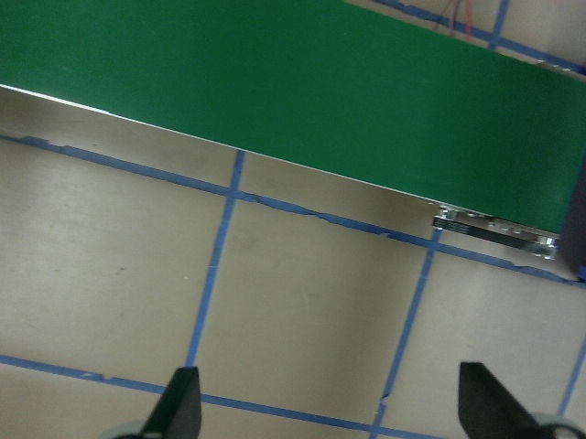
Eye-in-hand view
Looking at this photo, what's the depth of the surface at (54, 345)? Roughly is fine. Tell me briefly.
The distance from the camera to the surface at (54, 345) is 47 centimetres.
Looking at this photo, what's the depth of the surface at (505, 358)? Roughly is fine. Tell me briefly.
The distance from the camera to the surface at (505, 358) is 53 centimetres.
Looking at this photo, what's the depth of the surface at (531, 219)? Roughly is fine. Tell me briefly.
The distance from the camera to the surface at (531, 219) is 42 centimetres.
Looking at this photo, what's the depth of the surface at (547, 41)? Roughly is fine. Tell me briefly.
The distance from the camera to the surface at (547, 41) is 47 centimetres.
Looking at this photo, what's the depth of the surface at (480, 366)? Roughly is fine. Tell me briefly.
The distance from the camera to the surface at (480, 366) is 14 centimetres.
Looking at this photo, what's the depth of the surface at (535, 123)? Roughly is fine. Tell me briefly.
The distance from the camera to the surface at (535, 123) is 41 centimetres.
